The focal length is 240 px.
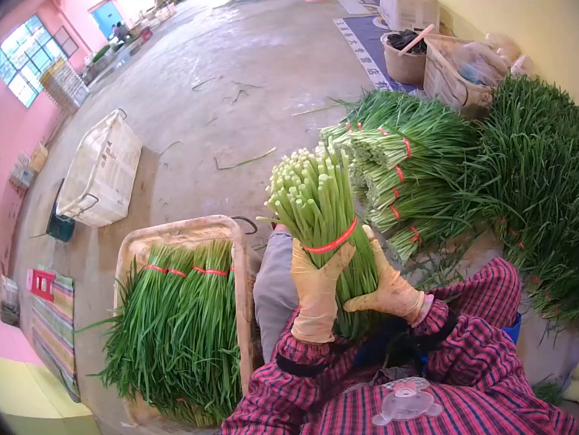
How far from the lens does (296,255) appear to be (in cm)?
33.7

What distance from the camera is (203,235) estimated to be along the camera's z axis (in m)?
0.649

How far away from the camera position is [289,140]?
108.6 cm

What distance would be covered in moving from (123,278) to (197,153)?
0.795 metres

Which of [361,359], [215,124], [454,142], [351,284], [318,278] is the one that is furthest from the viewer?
[215,124]

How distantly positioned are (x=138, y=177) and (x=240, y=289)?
1259mm

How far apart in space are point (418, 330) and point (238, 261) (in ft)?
1.292

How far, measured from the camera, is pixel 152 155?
4.328ft

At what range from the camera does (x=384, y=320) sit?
1.301ft

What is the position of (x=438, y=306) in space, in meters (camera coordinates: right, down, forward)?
(0.229, 0.140, 0.294)

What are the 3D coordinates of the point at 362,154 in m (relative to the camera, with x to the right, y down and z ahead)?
(0.222, -0.193, 0.680)

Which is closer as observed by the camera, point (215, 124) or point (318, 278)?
point (318, 278)

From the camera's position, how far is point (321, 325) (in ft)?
0.952

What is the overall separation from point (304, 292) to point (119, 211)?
1332mm

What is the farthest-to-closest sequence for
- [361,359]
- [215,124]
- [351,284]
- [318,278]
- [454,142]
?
[215,124] → [454,142] → [361,359] → [351,284] → [318,278]

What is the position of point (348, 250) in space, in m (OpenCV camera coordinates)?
(0.074, 0.042, 0.289)

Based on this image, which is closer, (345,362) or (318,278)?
(318,278)

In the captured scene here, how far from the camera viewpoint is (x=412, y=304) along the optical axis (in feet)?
1.022

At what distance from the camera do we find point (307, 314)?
0.992 feet

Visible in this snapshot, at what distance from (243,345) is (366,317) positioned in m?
0.260

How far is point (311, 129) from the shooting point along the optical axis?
3.585ft

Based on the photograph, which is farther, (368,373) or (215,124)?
(215,124)

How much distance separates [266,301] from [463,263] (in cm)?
73.4
